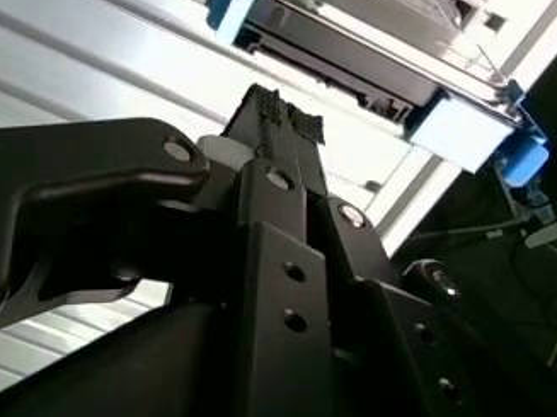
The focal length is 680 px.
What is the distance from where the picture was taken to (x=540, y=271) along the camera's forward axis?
1539 millimetres

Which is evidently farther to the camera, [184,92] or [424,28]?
[184,92]

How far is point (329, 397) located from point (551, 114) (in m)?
1.360

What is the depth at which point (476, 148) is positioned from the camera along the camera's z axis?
22.3cm

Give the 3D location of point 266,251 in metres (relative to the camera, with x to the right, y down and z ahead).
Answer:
(-0.002, 0.006, 0.095)

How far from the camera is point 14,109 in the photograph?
387 millimetres

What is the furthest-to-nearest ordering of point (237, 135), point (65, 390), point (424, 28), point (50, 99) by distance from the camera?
point (50, 99), point (424, 28), point (237, 135), point (65, 390)

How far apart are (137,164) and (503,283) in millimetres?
1559

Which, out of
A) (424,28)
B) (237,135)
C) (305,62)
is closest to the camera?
(237,135)

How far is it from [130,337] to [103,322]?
1.405ft

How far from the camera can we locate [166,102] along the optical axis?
38.7 centimetres

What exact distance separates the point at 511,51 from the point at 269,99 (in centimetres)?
25.4

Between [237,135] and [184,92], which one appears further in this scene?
[184,92]

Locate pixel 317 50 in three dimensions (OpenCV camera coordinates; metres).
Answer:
(0.012, -0.048, 0.205)

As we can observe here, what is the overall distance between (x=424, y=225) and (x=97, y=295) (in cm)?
140.6

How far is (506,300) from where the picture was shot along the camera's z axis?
1.589 m

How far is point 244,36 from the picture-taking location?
0.204m

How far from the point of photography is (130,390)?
0.238 feet

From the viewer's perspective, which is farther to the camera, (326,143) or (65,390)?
(326,143)

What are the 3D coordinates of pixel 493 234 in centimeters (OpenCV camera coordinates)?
(45.6, 5.3, 148.0)

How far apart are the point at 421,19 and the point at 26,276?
0.612 feet

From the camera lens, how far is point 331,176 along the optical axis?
1.376ft

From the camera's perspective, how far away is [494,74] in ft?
0.774
